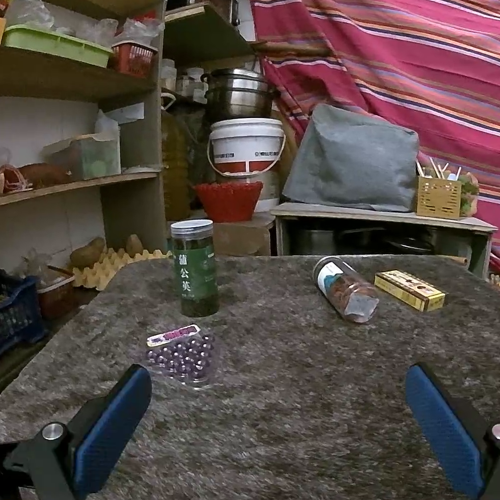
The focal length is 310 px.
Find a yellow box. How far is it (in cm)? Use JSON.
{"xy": [408, 289], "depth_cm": 44.3}
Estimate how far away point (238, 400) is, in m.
0.264
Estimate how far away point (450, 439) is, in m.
0.071
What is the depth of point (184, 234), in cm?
39.1
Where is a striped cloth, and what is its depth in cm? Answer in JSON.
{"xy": [453, 86], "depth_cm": 100.9}
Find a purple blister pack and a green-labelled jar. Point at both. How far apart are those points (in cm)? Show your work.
Purple blister pack: at (182, 353), depth: about 32.3 cm
Green-labelled jar: at (194, 268), depth: about 40.3 cm
Difference in the image plane: about 9.5 cm
Depth difference = 40.3 - 32.3 = 8.0 cm
Distance = sqrt(difference in the image plane^2 + depth difference^2) = sqrt(9.5^2 + 8.0^2) = 12.4 cm
